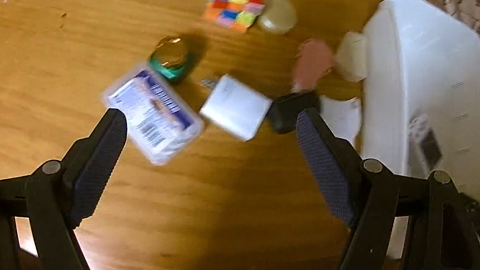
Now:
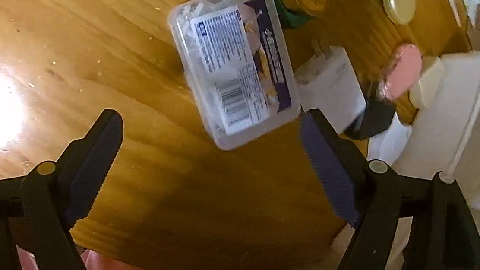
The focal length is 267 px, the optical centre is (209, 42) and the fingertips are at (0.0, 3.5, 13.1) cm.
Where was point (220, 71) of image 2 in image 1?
[135, 118]
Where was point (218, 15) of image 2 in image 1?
[123, 88]
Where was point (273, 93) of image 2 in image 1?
[174, 120]
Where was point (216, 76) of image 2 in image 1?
[134, 121]
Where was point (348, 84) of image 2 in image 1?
[240, 94]
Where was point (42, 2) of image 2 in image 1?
[42, 119]
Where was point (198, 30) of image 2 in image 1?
[115, 100]
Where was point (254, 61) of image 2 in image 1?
[153, 105]
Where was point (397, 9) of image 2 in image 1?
[276, 23]
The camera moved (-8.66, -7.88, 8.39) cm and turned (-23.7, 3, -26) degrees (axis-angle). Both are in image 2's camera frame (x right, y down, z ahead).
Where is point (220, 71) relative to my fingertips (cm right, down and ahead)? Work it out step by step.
Same point in image 1: (135, 118)
Lens distortion: small
With the camera's turn undone = (135, 118) rotated by (23.7, -3, 26) degrees = (119, -34)
Parallax in y = -34 − 71 = -105 px
Pixels from centre = -34 − 42 = -76 px
Depth = (focal length × move down − pixels from centre × move ahead) / parallax = (267 × (-7.88) − (-76) × 8.39) / (-105) = (-2103.96 − (-637.64)) / (-105) = -1466.32 / (-105) = 14.0 cm
Right of the camera = (x − centre x) × depth / focal length = (220 − 209) × 14.0 / 267 = 0.6 cm
Down from the camera = (y − centre y) × depth / focal length = (71 − 42) × 14.0 / 267 = 1.5 cm
Offset = (right, down, depth) − fingertips = (0.6, 1.5, 14.0) − (0.0, 3.5, 13.1) = (0.6, -2.0, 0.9) cm
If I closed now, would that point be between the fingertips? maybe
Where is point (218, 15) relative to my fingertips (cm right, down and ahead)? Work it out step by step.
Same point in image 1: (123, 88)
Lens distortion: too large to triangulate
Depth by eye ≈ 14.0 cm
Right of the camera = (x − centre x) × depth / focal length = (218 − 209) × 14.0 / 267 = 0.5 cm
Down from the camera = (y − centre y) × depth / focal length = (15 − 42) × 14.0 / 267 = -1.4 cm
Offset = (right, down, depth) − fingertips = (0.5, -1.4, 14.0) − (0.0, 3.5, 13.1) = (0.5, -4.9, 0.9) cm
If I closed now, would that point be between the fingertips? no
